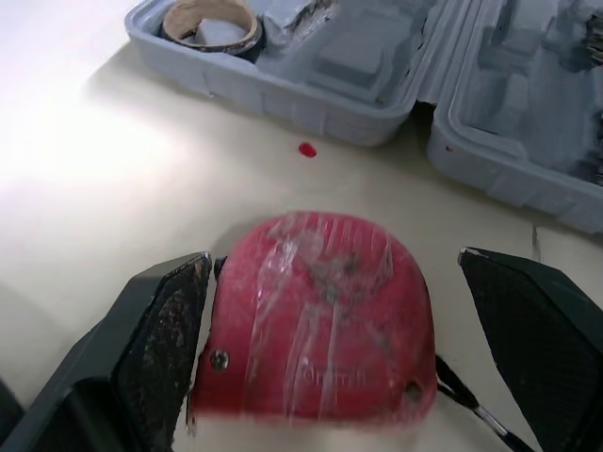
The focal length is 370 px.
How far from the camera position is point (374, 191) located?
12.7cm

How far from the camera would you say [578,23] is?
18.1 cm

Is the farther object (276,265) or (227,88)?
(227,88)

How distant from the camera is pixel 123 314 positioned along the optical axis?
0.06 m

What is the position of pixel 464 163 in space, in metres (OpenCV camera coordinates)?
(0.053, -0.021, 0.122)

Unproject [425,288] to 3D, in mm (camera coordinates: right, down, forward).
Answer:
(30, 15, 93)

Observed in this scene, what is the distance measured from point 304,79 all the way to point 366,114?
0.04 metres

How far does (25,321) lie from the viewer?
96mm

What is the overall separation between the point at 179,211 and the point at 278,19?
0.10m

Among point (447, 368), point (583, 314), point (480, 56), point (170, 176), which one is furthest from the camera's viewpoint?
point (480, 56)

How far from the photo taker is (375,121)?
121 millimetres

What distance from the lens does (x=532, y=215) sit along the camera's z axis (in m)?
0.13

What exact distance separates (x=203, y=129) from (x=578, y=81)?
0.16m

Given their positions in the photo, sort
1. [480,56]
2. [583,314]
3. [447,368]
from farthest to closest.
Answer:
[480,56] → [447,368] → [583,314]

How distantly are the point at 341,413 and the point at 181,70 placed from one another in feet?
0.43

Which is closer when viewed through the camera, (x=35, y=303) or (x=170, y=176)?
(x=35, y=303)

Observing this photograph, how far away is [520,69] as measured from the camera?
0.511 ft

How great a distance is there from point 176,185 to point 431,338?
9.1 centimetres

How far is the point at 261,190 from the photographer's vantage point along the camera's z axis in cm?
12.5

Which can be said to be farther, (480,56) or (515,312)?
(480,56)

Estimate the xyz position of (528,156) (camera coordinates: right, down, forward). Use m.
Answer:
(0.072, -0.023, 0.118)

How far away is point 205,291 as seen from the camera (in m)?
0.10

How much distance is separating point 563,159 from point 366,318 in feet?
0.33
